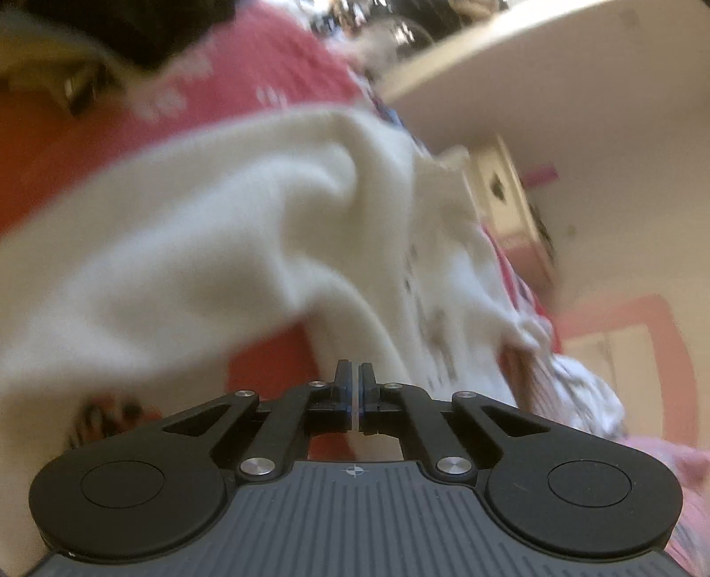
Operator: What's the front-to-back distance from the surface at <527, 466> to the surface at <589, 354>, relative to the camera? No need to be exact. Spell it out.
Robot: Ninety-four centimetres.
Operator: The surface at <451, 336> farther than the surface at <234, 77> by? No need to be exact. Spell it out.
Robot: Sixteen centimetres.
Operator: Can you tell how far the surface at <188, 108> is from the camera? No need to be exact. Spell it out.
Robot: Nineteen centimetres.
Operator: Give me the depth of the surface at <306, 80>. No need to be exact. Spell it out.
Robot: Thirty-one centimetres.
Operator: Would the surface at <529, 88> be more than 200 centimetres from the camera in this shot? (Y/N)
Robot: N.
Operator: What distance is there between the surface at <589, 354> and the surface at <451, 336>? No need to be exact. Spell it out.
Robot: Ninety-seven centimetres.
